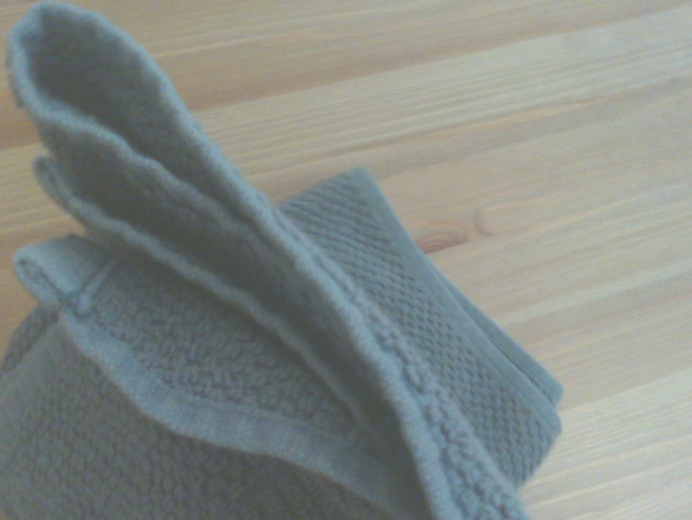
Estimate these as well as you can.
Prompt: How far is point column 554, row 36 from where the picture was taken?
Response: 16.2 in.

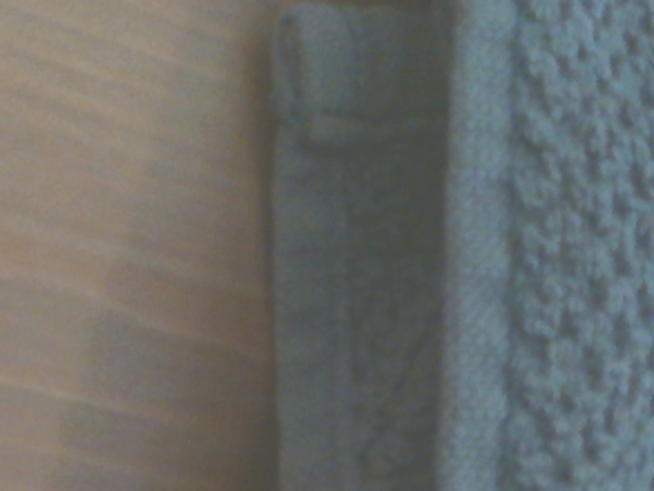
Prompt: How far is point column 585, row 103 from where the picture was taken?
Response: 5.8 in.

